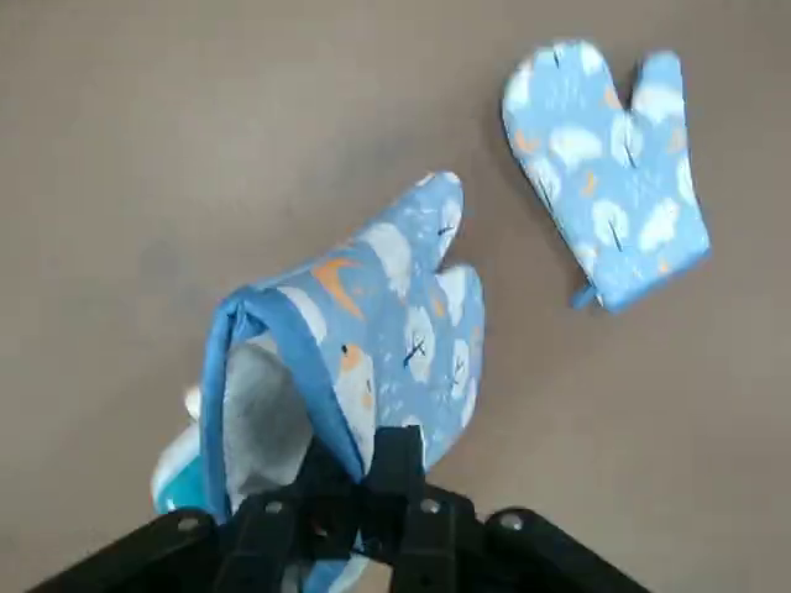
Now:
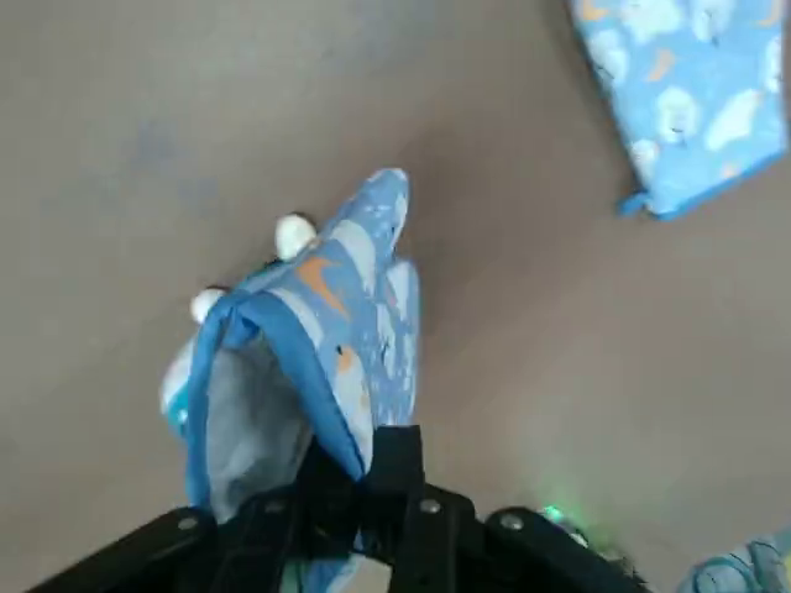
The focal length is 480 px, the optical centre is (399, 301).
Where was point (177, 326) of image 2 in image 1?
[169, 419]
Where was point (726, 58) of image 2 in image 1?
[644, 177]
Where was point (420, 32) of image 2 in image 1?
[385, 163]
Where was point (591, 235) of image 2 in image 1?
[548, 326]
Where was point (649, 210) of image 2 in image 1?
[599, 304]
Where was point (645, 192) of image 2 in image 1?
[594, 287]
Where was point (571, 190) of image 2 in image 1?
[526, 287]
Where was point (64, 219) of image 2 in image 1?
[74, 324]
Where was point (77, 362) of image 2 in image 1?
[73, 455]
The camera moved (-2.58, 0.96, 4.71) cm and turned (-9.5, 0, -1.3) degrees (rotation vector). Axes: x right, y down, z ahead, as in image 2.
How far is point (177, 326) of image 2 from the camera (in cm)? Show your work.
Same point in image 1: (169, 419)
Lens distortion: small
Corrected for the turn = (169, 419) rotated by (9.5, 0, 1.3) degrees = (173, 332)
Disparity in y = 332 - 326 = 6 px, too small to triangulate
Estimated depth ≈ 45.1 cm
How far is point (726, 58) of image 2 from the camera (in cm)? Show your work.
Same point in image 1: (644, 177)
Lens distortion: small
Corrected for the turn = (644, 177) rotated by (9.5, 0, 1.3) degrees = (662, 94)
Disparity in x = 662 - 726 = -64 px
Pixels from centre = 662 - 399 = 263 px
Depth = (focal length * move right - pixels from centre * move ahead) / disparity = (480 * (-2.58) - 263 * 4.71) / (-64) = (-1238.4 - 1238.73) / (-64) = -2477.13 / (-64) = 38.7 cm
